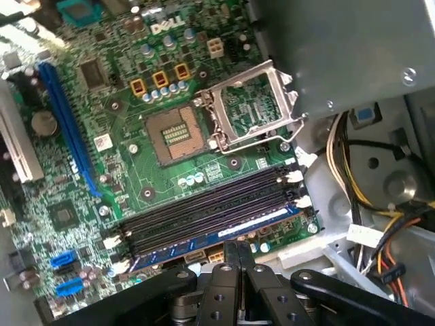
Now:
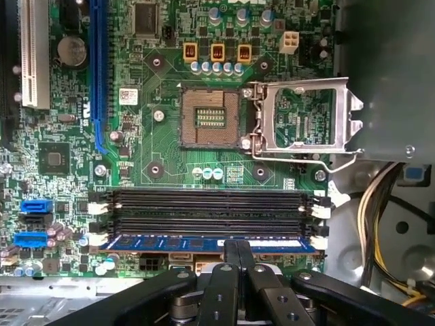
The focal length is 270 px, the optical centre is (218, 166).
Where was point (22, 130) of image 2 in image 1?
[29, 201]
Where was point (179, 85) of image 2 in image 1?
[140, 117]
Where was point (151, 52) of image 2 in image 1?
[108, 99]
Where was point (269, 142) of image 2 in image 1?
[230, 136]
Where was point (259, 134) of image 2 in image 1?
[220, 132]
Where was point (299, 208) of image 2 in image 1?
[277, 180]
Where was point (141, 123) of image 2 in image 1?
[122, 159]
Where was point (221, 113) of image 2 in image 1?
[182, 126]
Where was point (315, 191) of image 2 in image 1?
[286, 161]
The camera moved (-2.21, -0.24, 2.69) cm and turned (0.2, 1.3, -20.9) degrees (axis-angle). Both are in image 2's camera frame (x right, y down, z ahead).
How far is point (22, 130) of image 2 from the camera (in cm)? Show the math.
Same point in image 1: (29, 201)
Lens distortion: small
Corrected for the turn = (29, 201) rotated by (-0.2, -1.3, 20.9) degrees = (20, 131)
Shift in x = 20 - 22 = -2 px, too small to triangulate
Depth by eye ≈ 18.7 cm
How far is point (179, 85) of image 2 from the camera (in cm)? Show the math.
Same point in image 1: (140, 117)
Lens distortion: small
Corrected for the turn = (140, 117) rotated by (-0.2, -1.3, 20.9) degrees = (156, 92)
Shift in x = 156 - 179 = -23 px
Pixels from centre = 156 - 218 = -62 px
Depth = (focal length * move right - pixels from centre * move ahead) / shift = (270 * (-2.21) - (-62) * 2.69) / (-23) = (-596.7 - (-166.78)) / (-23) = -429.92 / (-23) = 18.7 cm
